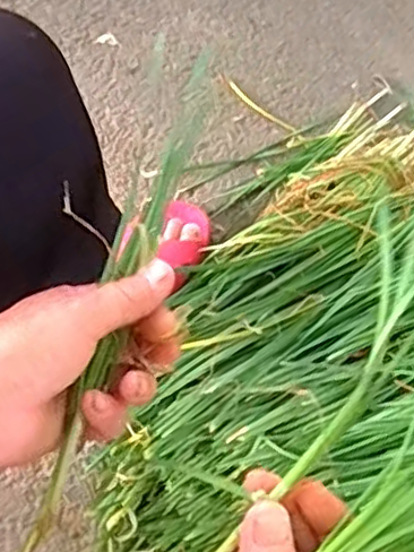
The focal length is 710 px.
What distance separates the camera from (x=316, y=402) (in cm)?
68.6

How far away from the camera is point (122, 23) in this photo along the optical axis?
3.320 ft

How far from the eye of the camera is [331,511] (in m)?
0.32

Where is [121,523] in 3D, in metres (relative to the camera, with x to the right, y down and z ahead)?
(-0.082, 0.235, 0.723)

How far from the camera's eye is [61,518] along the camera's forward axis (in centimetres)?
75.2

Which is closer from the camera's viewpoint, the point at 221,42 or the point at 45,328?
the point at 45,328

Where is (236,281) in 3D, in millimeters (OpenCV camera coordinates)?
(31, 4, 744)

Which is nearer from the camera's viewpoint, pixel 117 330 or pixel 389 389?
pixel 117 330

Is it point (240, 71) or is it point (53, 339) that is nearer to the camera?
point (53, 339)

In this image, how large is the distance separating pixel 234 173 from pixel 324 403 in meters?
0.35

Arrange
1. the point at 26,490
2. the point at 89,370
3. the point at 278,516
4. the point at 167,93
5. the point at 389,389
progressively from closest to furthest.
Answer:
the point at 278,516 → the point at 89,370 → the point at 389,389 → the point at 26,490 → the point at 167,93

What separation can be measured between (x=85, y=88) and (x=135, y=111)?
0.255 feet

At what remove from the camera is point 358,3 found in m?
1.04

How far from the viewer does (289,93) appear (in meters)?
0.97

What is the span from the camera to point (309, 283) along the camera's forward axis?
72.3 cm

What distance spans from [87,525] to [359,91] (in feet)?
2.11

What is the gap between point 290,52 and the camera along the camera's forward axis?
3.291 ft

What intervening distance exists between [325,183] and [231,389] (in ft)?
0.88

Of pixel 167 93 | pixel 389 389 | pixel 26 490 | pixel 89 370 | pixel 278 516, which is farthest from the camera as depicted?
pixel 167 93

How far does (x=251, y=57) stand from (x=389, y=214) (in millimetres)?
368

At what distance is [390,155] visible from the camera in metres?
0.82

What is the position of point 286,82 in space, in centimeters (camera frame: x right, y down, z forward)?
(11.4, -27.6, 98.3)

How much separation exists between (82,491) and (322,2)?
2.490ft
